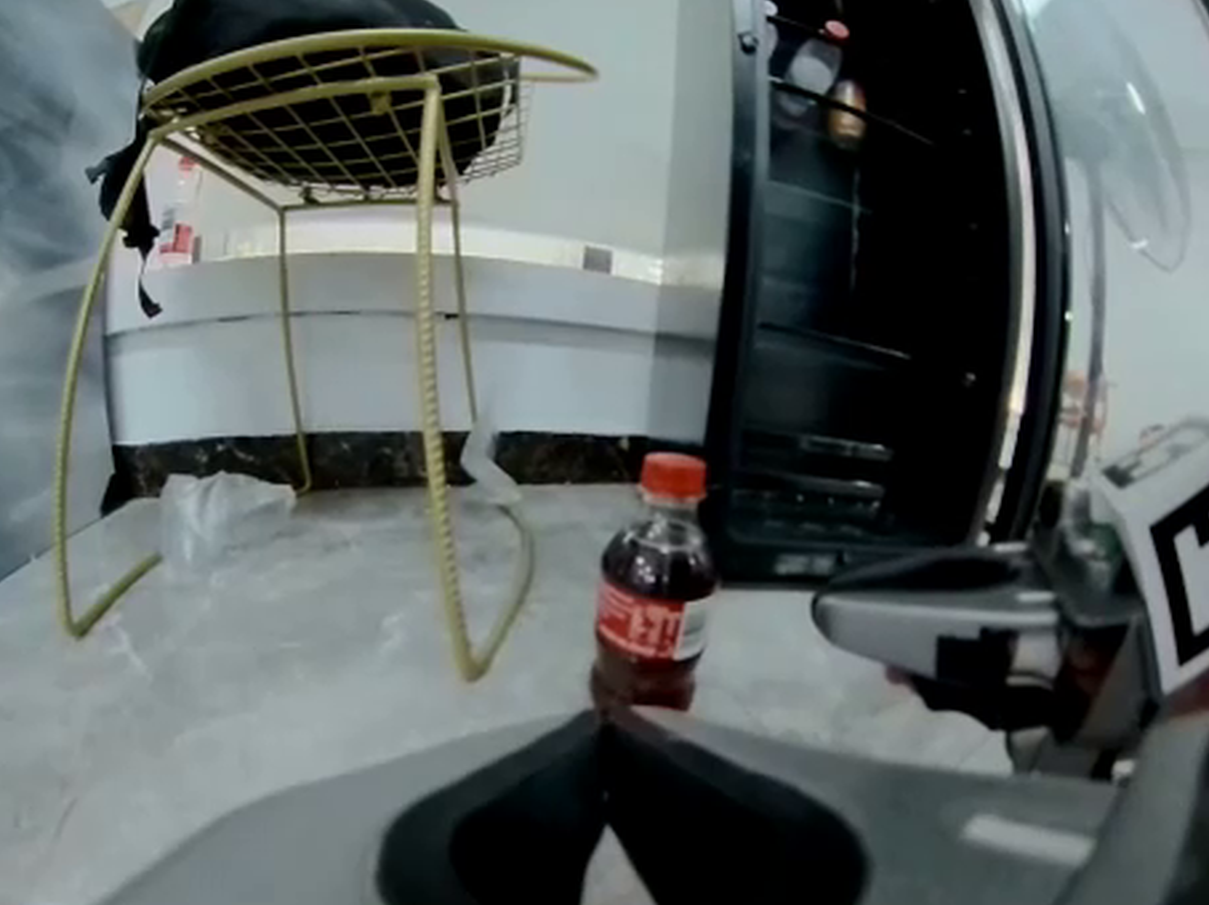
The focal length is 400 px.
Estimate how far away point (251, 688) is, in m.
0.211
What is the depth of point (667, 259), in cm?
55.9
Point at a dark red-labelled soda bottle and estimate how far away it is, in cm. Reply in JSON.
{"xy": [659, 568], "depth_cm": 18.4}
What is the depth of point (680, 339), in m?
0.478
